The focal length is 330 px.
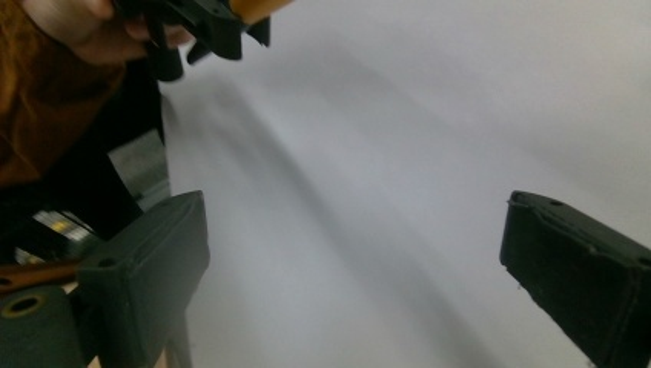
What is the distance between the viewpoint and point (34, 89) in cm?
24.9

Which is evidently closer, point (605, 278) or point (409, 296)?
point (605, 278)

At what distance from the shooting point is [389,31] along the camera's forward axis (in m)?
0.31

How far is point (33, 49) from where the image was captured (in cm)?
23.2

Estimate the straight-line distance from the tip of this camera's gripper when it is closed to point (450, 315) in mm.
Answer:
79

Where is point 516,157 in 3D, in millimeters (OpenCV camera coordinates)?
(108, -15, 187)

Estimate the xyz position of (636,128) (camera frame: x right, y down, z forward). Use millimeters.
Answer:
(165, -29, 176)

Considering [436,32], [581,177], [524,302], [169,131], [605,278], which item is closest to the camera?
[605,278]

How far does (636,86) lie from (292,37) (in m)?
0.29

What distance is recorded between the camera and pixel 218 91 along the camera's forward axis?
33.5 cm

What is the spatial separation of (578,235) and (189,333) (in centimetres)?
18.2

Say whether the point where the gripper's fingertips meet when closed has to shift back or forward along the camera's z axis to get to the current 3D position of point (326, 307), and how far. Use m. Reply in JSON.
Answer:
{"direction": "forward", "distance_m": 0.055}

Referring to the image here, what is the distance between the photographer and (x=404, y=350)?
0.14 m

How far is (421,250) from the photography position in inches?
6.71

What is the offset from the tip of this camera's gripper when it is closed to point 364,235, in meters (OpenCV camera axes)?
(0.013, 0.022, 0.073)

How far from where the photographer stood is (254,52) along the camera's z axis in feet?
1.20

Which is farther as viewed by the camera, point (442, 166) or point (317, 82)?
point (317, 82)

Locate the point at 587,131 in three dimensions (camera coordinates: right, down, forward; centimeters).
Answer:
(14.6, -2.9, 18.4)

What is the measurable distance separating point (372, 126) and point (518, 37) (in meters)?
0.13

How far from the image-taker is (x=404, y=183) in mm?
199

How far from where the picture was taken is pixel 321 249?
18.8 cm

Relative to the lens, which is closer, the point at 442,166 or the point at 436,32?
the point at 442,166

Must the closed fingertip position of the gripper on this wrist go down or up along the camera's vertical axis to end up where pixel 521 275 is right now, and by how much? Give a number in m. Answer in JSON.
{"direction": "down", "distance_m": 0.018}

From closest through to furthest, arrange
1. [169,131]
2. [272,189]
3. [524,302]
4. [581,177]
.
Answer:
[524,302] < [581,177] < [272,189] < [169,131]

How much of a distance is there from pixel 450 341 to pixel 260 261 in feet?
0.35

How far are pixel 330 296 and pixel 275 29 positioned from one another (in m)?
0.33

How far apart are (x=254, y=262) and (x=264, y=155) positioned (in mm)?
89
